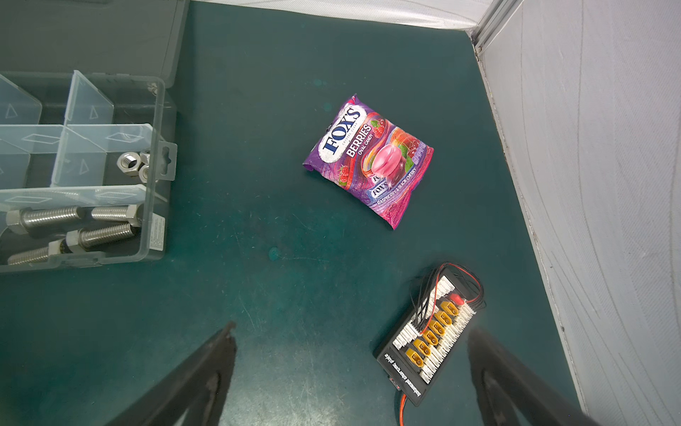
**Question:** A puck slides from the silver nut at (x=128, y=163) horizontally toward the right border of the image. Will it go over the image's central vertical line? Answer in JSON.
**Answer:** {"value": "yes"}

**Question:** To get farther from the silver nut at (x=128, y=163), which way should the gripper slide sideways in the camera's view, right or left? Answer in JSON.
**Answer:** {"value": "right"}

